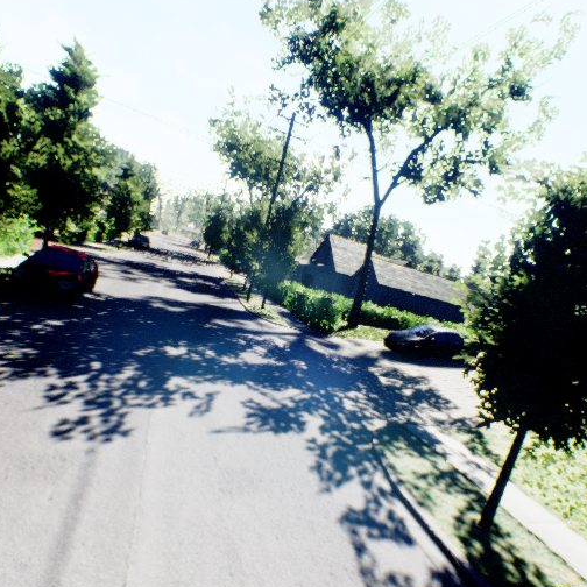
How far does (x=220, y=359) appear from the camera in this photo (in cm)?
1142

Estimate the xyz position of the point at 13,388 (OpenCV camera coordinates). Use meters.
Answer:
(-5.11, 1.75, 6.65)

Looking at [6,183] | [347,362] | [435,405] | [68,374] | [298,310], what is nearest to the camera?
[68,374]

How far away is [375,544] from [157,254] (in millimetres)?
42863

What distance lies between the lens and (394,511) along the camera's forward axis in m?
5.97

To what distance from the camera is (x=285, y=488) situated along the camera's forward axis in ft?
19.1

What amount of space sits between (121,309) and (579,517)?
48.8 ft

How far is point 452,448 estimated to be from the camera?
9.01 m

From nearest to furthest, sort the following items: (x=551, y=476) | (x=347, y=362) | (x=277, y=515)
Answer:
(x=277, y=515) → (x=551, y=476) → (x=347, y=362)

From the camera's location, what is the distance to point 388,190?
25.4 meters

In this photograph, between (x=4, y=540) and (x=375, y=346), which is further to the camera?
(x=375, y=346)

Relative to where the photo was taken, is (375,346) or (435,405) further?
(375,346)

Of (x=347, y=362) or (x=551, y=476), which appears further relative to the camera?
(x=347, y=362)

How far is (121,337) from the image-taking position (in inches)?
435

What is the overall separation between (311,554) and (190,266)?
37.6m

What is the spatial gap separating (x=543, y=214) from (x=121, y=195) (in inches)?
1361

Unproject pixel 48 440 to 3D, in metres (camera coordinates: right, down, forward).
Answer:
(-3.69, 2.24, 5.44)

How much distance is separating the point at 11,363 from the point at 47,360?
69cm

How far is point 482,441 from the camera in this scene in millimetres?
10343

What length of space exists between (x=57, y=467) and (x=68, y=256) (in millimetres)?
10859

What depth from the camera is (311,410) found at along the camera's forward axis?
30.4ft

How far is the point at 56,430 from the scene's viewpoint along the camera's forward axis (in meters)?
5.74

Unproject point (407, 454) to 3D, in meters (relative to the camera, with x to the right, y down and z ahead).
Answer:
(2.51, 3.59, 7.99)
